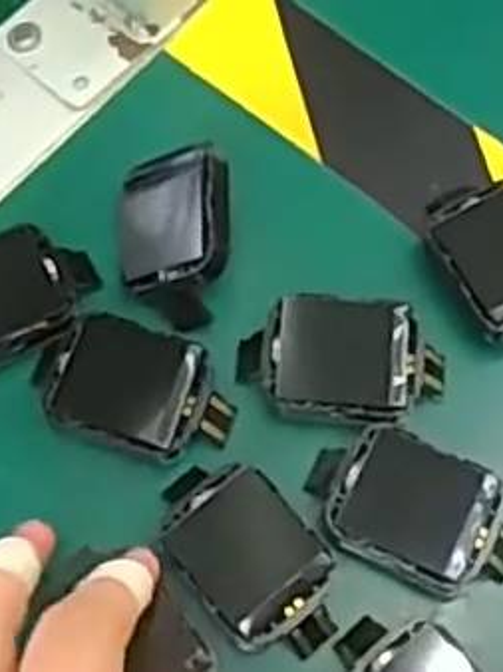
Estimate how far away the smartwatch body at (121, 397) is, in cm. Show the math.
Endpoints: (40, 355), (234, 419)
Physical span ≈ 5.4 cm
Span in pixels = √((234 − 40)² + (419 − 355)²) = 204 px
Focal length ≈ 1160 px
Distance from the camera = focal length × physical span ÷ span in pixels = 1160 × 5.4 ÷ 204 = 30.7 cm
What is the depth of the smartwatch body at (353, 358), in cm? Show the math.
Endpoints: (237, 350), (445, 370)
Physical span ≈ 5.5 cm
Span in pixels = √((445 − 237)² + (370 − 350)²) = 209 px
Distance from the camera = focal length × physical span ÷ span in pixels = 1160 × 5.5 ÷ 209 = 30.5 cm
